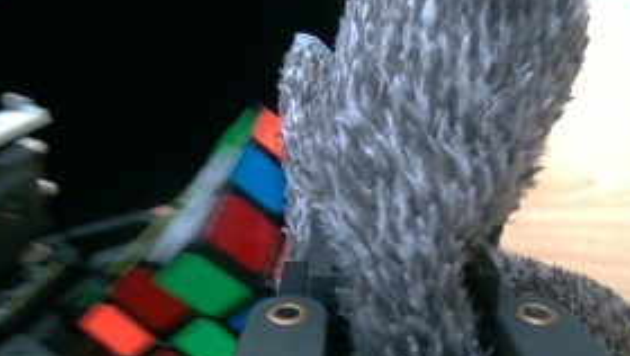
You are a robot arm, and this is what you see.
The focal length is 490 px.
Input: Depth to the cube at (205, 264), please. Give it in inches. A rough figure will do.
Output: 4 inches.
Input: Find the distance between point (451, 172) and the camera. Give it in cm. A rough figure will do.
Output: 7 centimetres from the camera.
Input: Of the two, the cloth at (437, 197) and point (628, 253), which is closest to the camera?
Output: The cloth at (437, 197) is in front.
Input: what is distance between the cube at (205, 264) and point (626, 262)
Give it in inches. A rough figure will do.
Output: roughly 9 inches
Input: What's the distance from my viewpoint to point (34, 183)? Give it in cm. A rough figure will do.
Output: The depth is 17 centimetres.
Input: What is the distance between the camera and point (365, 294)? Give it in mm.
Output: Maybe 71 millimetres.
